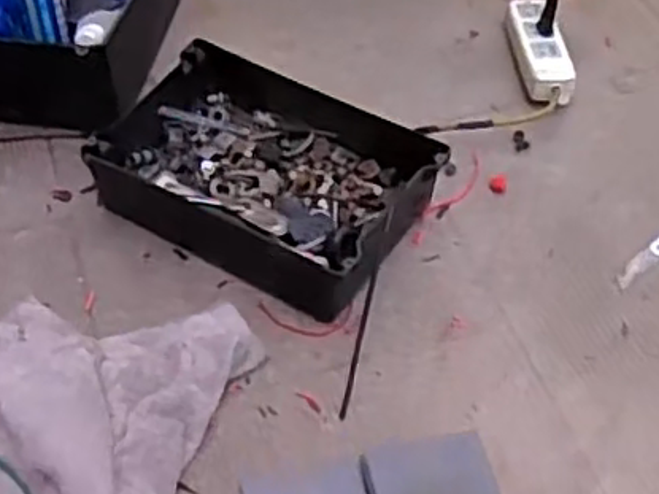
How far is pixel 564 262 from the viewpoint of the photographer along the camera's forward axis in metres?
0.994

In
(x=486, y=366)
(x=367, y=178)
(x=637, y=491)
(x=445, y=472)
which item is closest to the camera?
(x=445, y=472)

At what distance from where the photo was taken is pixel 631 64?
120.6cm

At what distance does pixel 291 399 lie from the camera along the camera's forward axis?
0.886 metres

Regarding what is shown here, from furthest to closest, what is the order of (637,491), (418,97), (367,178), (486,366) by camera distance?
(418,97)
(367,178)
(486,366)
(637,491)

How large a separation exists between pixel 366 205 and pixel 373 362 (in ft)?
0.645

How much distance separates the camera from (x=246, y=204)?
1011mm

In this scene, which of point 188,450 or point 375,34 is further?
point 375,34

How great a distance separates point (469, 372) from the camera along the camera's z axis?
911mm

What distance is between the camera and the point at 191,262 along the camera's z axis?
991mm

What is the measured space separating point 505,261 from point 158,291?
0.368 metres

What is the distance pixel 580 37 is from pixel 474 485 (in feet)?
2.360

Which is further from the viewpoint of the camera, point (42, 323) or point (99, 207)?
point (99, 207)

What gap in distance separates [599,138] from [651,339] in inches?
11.04

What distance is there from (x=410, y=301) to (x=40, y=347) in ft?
1.229

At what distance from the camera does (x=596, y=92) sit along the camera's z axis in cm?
116.2

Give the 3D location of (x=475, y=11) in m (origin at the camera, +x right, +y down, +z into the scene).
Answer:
(0.192, -0.309, 1.283)

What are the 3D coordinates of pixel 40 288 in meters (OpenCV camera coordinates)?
(-0.306, 0.043, 0.966)

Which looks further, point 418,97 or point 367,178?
point 418,97

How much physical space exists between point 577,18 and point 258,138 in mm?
470

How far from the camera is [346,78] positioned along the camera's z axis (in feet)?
3.926

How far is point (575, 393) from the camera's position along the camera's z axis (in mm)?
890

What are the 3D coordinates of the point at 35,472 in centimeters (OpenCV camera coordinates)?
(-25.7, 19.7, 78.7)
